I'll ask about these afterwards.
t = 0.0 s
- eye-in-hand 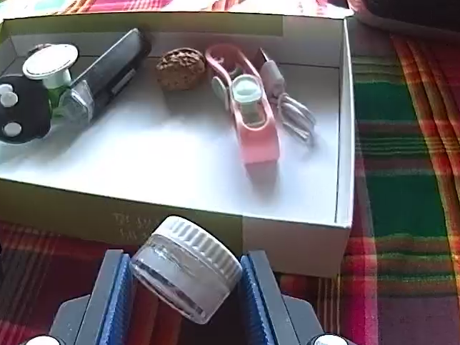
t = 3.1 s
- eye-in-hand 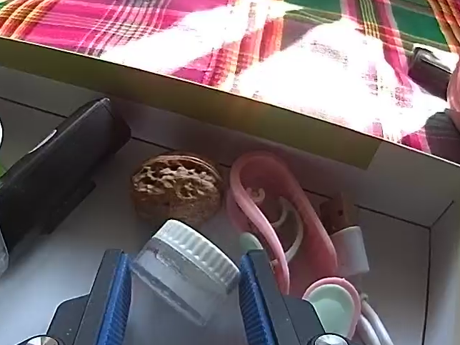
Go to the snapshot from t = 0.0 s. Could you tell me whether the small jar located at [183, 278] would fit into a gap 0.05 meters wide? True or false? true
